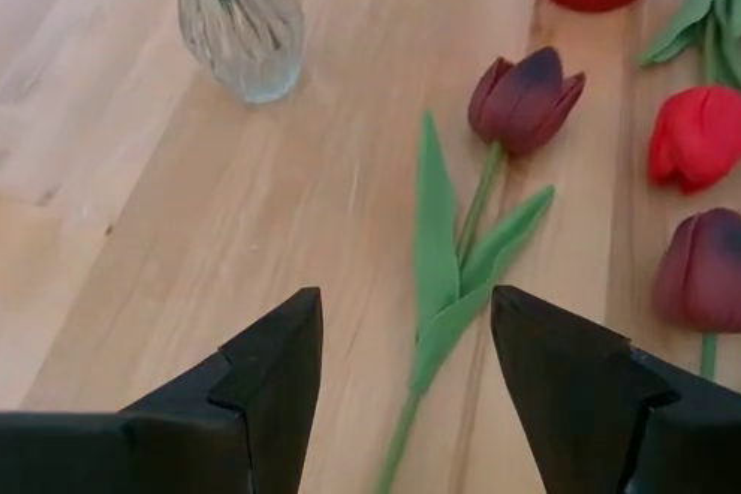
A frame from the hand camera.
What's the minimum gripper opening that fits around the maroon tulip @ 526,96? Measure in centimetres.
4.3
